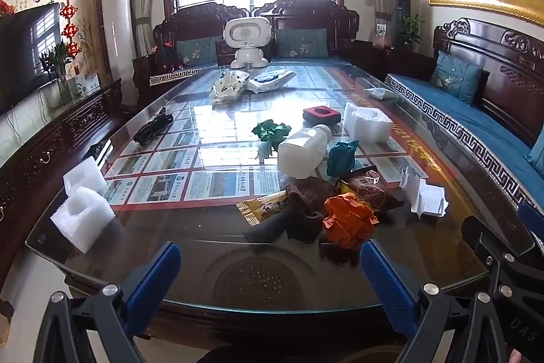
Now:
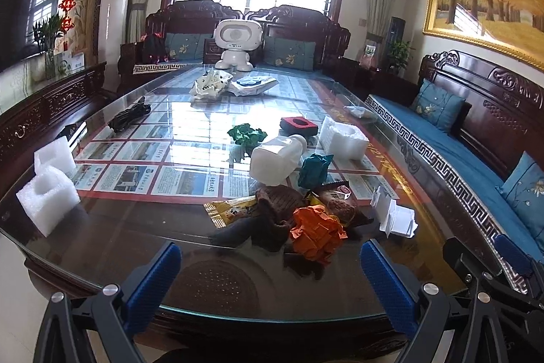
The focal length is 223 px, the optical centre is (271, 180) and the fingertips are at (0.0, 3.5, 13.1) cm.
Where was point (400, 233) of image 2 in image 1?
[432, 212]
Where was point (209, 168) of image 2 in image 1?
[239, 167]
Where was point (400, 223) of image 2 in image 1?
[431, 202]
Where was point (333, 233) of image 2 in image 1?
[364, 219]
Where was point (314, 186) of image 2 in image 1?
[343, 174]
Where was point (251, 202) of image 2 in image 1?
[282, 197]
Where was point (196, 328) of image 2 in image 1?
[240, 325]
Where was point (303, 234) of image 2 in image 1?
[336, 223]
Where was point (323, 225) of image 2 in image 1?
[354, 213]
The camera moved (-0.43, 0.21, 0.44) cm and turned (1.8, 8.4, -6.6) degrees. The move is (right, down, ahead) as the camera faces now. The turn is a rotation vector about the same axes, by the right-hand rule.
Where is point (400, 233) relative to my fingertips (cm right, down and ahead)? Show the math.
Same point in image 1: (432, 212)
Lens distortion: too large to triangulate
Depth by eye ~ 27.1 cm
Right of the camera ~ 18.3 cm
Down from the camera ~ 7.4 cm
Offset = (right, down, depth) - fingertips = (18.3, 7.4, 27.1) - (0.0, 3.5, 13.1) = (18.3, 3.9, 14.0) cm
Would closing now pinch that exact spot? no
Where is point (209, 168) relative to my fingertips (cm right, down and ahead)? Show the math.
Same point in image 1: (239, 167)
Lens distortion: small
Without the rotation = (239, 167) rotated by (-1.8, -8.4, 6.6) degrees = (206, 168)
Shift in x = 206 - 209 = -3 px, too small to triangulate
Depth by eye ~ 34.8 cm
Right of the camera ~ -9.9 cm
Down from the camera ~ -1.9 cm
Offset = (right, down, depth) - fingertips = (-9.9, -1.9, 34.8) - (0.0, 3.5, 13.1) = (-9.9, -5.4, 21.7) cm
Would closing now pinch that exact spot? no
